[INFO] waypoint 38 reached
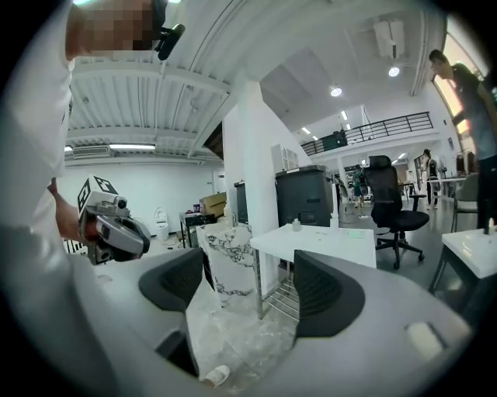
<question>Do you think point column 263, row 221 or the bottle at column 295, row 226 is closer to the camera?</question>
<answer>bottle at column 295, row 226</answer>
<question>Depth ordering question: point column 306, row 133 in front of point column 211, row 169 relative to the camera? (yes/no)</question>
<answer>No.</answer>
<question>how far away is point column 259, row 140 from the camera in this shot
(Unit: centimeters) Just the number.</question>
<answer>114.4</answer>
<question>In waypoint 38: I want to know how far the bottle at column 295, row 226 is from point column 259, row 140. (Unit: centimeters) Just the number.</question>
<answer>90.6</answer>
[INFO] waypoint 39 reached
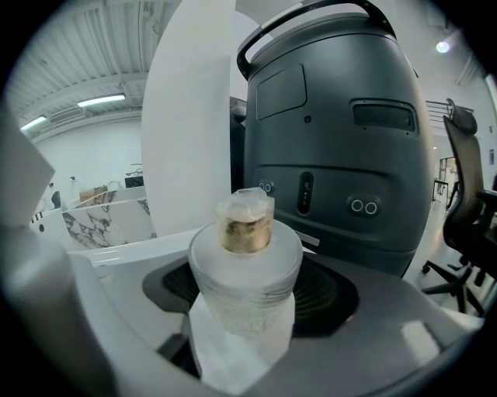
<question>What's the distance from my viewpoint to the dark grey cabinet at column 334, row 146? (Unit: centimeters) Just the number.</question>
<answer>17.7</answer>
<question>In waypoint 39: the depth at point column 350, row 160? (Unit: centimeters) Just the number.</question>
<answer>16.1</answer>
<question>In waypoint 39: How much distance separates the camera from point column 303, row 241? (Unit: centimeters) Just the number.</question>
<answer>25.3</answer>
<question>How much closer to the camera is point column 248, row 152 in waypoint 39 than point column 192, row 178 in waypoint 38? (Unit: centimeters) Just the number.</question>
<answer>389.8</answer>
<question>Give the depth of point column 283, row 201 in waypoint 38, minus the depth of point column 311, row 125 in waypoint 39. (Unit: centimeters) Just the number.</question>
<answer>103.4</answer>
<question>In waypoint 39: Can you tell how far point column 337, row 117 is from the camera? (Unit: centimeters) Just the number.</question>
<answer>15.7</answer>
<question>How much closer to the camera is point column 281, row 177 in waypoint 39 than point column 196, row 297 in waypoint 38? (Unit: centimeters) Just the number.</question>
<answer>80.0</answer>
